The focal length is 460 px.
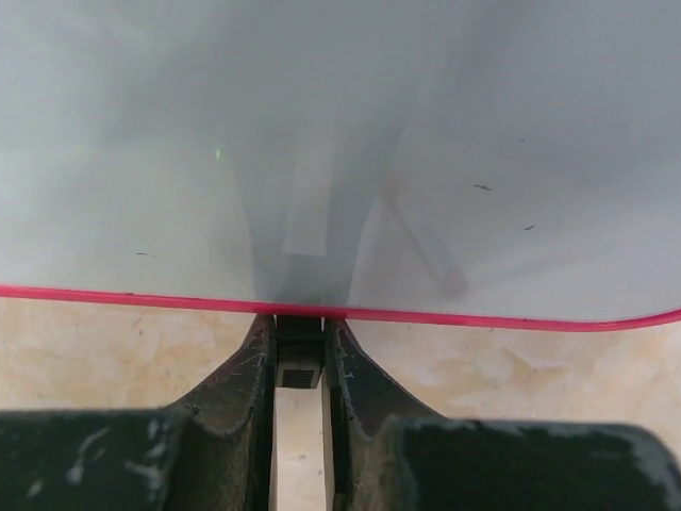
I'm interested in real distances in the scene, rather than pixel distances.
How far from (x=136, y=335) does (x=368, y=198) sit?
9.0 cm

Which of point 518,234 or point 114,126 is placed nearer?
point 114,126

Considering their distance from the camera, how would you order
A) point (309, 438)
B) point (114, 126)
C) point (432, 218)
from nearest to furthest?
point (114, 126) < point (432, 218) < point (309, 438)

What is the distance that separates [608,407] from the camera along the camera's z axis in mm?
186

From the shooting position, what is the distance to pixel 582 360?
0.179 meters

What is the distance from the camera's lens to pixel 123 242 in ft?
0.446

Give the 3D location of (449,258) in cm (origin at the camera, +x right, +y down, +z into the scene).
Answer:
(3.6, 0.1, 15.3)

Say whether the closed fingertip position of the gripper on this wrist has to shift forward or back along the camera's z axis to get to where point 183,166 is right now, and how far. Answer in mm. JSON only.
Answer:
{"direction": "back", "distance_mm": 18}

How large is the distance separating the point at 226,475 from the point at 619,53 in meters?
0.153

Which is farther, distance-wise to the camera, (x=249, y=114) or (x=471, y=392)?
(x=471, y=392)

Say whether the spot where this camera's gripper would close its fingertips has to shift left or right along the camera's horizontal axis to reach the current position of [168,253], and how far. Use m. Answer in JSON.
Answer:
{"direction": "left", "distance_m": 0.042}

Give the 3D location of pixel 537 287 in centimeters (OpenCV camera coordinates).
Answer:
(6.8, 1.1, 16.2)

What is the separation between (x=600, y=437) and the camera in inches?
1.37

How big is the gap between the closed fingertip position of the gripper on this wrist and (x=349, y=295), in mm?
17

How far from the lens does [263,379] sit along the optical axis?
92 millimetres

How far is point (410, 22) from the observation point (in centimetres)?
12.9

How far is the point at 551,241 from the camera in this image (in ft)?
0.509

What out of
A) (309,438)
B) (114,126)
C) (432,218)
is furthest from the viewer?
(309,438)

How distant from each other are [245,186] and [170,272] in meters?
0.037

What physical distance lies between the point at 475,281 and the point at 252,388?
0.097m

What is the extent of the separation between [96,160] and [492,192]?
0.118 meters

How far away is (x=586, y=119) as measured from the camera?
142mm

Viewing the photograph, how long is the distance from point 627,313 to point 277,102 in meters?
0.146

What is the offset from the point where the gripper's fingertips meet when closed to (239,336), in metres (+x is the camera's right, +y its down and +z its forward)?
(-0.023, 0.006, 0.008)

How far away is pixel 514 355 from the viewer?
6.84 inches

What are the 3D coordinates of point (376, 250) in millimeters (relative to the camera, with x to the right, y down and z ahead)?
(11, -2, 148)
